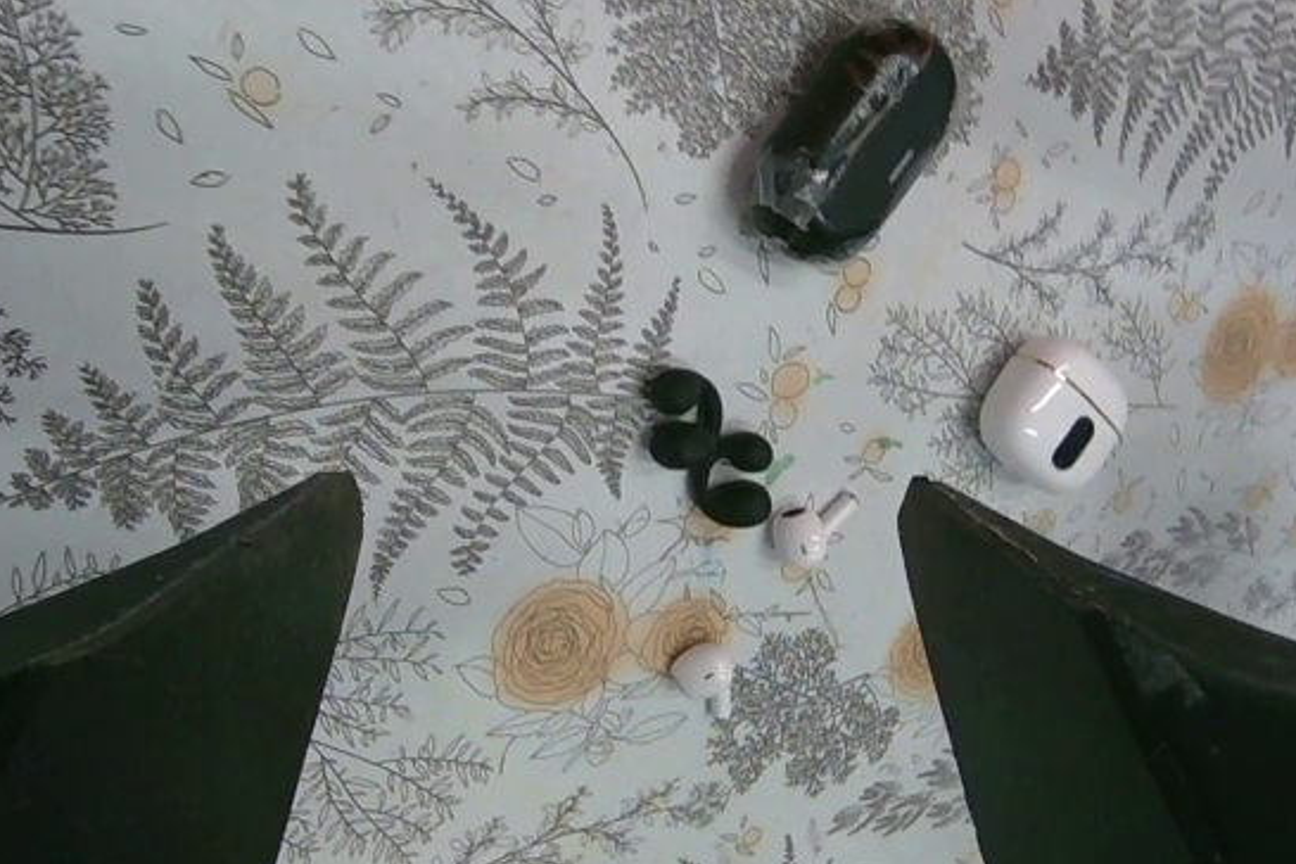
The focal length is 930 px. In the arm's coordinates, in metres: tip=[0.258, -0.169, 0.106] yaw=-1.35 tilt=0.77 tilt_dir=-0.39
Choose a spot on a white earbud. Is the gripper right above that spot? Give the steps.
White earbud: pixel (701, 672)
Where the gripper would land: (457, 374)
Error right in the image ≈ 0.069 m
Error up in the image ≈ -0.100 m
Image right, in the arm's axes = (cos(yaw), sin(yaw)) = (cos(-1.35), sin(-1.35)) = (0.219, -0.976)
Image up, in the arm's axes = (-sin(yaw), cos(yaw)) = (0.976, 0.219)
Move = error right · image right + error up · image up = 0.069 · (0.219, -0.976) + (-0.100) · (0.976, 0.219) = (-0.082, -0.089) m
Goal = tip + move = (0.258, -0.169) + (-0.082, -0.089) = (0.176, -0.258) m
Length of the move = √((-0.082)² + (-0.089)²) = 0.121 m
Lined up (within 0.02 m)? 0.121 ≥ 0.02, so no
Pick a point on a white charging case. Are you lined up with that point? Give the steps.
White charging case: pixel (1055, 407)
Where the gripper would land: (457, 374)
Error right in the image ≈ 0.180 m
Error up in the image ≈ -0.025 m
Image right, in the arm's axes = (cos(yaw), sin(yaw)) = (cos(-1.35), sin(-1.35)) = (0.219, -0.976)
Image up, in the arm's axes = (-sin(yaw), cos(yaw)) = (0.976, 0.219)
Move = error right · image right + error up · image up = 0.180 · (0.219, -0.976) + (-0.025) · (0.976, 0.219) = (0.015, -0.181) m
Goal = tip + move = (0.258, -0.169) + (0.015, -0.181) = (0.273, -0.350) m
Length of the move = √(0.015² + (-0.181)²) = 0.182 m
Lined up (within 0.02 m)? 0.182 ≥ 0.02, so no
